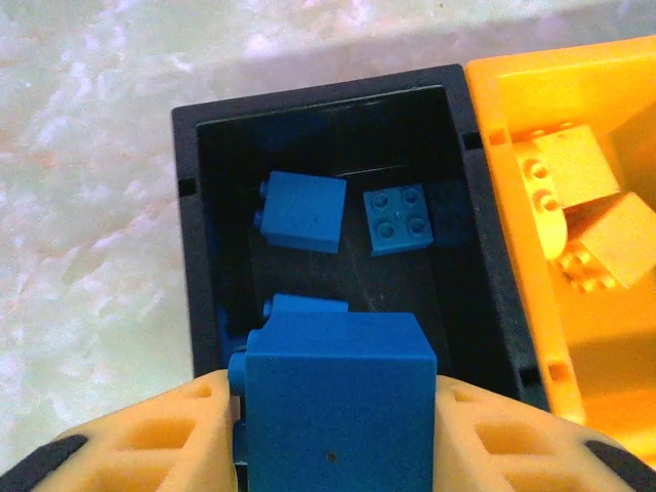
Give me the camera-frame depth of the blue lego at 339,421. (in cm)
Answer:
It's about 7.5cm away.
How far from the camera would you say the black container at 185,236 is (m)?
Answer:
About 0.151m.
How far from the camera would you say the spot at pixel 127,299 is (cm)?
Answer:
Approximately 22.5cm.
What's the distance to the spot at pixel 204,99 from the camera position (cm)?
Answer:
Roughly 24.8cm.
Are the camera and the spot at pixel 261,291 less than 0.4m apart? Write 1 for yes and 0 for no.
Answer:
1
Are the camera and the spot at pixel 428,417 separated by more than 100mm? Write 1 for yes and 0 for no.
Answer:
0
